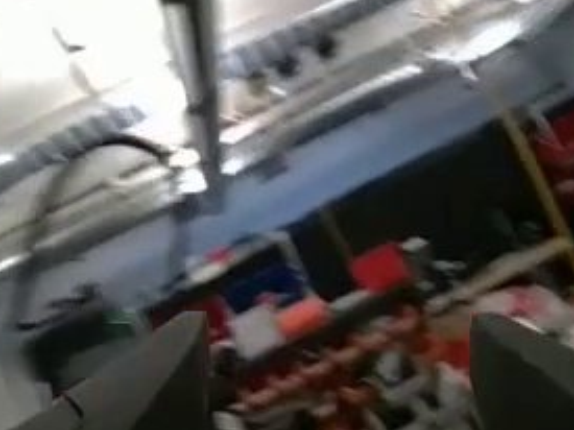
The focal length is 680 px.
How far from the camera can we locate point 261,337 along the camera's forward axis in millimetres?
2193

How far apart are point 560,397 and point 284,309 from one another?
7.172 ft

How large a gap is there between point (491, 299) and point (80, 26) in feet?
7.910

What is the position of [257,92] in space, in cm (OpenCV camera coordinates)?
(-21.2, -86.5, 480.3)

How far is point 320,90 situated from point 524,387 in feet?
16.023

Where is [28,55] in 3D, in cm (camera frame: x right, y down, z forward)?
(-135.9, -83.5, 350.1)

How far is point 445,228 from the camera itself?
15.389 ft

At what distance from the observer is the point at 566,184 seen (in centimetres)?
452.2

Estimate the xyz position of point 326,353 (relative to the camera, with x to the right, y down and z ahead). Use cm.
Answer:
(12.7, 45.1, 219.0)

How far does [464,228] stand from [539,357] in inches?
186.21

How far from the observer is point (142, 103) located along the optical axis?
3.966m

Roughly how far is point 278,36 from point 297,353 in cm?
244.2

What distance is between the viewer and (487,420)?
3.85 inches

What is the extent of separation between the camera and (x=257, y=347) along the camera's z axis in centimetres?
217.9

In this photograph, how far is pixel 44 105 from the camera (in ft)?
13.184

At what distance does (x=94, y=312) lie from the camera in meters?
0.361

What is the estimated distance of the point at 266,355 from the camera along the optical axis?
2.155 metres
